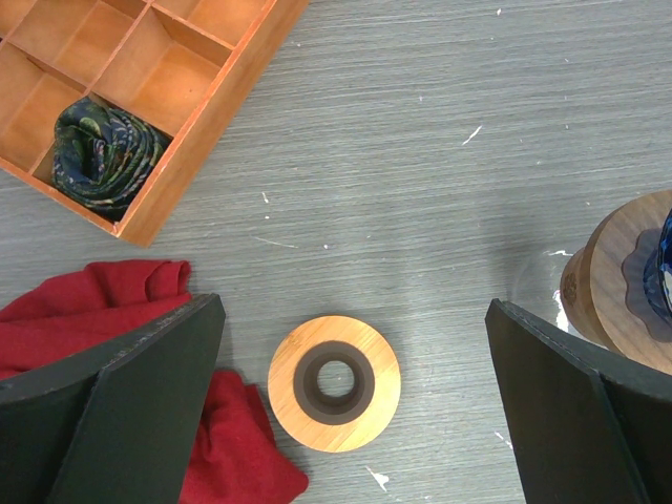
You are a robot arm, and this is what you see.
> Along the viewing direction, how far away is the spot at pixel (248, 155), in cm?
40
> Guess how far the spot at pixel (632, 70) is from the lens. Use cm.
39
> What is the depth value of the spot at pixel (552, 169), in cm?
38
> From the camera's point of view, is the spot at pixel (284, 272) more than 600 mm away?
no
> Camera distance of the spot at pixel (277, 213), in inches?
15
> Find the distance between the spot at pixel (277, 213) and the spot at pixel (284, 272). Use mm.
51
